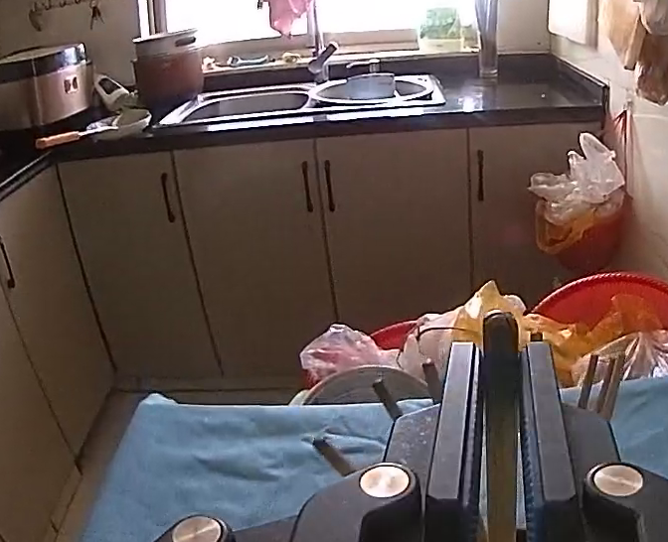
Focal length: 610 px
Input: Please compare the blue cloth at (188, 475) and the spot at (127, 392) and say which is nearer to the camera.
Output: The blue cloth at (188, 475) is in front.
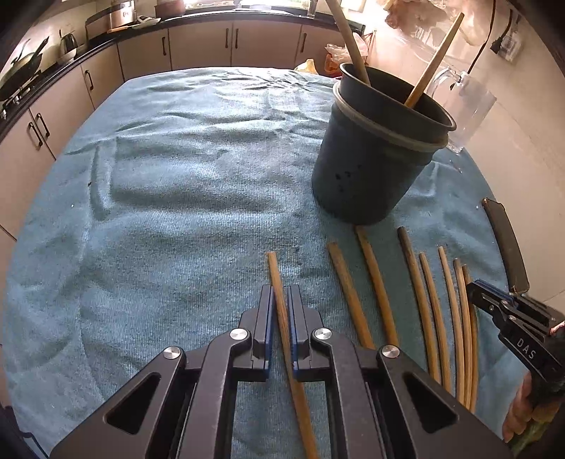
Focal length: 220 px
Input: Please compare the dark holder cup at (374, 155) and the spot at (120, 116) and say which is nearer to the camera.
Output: The dark holder cup at (374, 155) is in front.
